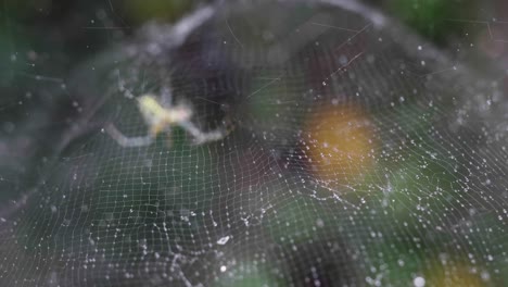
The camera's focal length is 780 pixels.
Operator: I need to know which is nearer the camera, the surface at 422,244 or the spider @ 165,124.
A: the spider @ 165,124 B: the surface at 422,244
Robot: B
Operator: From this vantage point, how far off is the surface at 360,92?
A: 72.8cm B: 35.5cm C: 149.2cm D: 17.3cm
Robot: D
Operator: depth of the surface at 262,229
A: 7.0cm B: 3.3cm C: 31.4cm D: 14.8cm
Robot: D
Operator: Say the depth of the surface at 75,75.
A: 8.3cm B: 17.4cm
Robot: B
